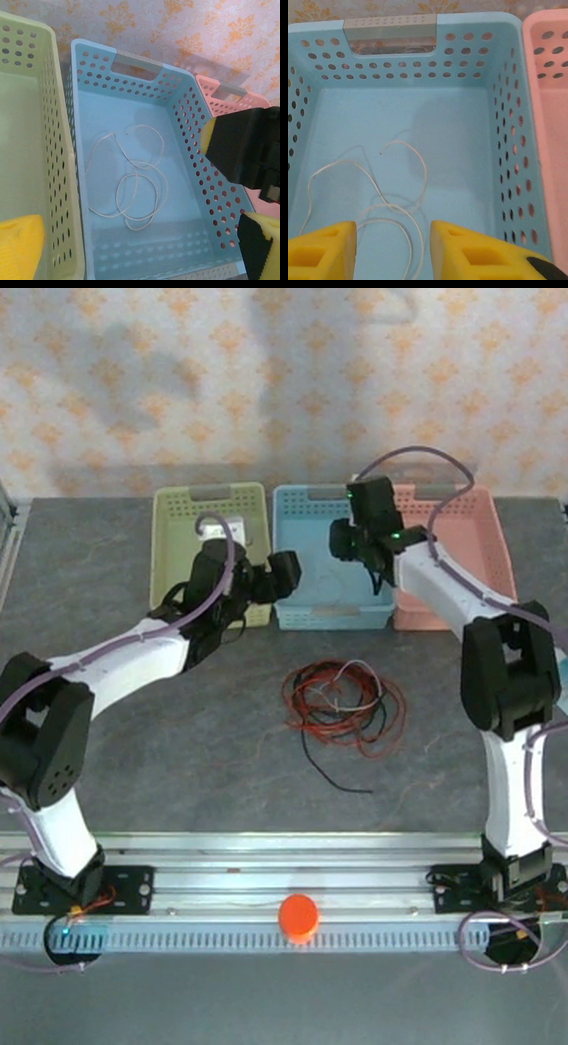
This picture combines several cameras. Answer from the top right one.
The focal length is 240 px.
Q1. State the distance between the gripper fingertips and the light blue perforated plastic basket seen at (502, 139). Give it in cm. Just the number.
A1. 14.5

